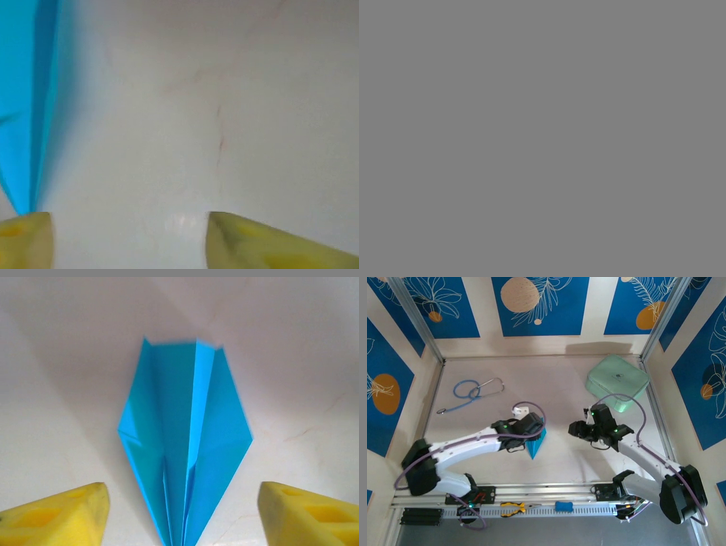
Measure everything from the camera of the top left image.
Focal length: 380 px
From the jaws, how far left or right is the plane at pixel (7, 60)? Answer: left by 74mm
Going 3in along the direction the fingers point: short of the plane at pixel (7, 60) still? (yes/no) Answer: yes
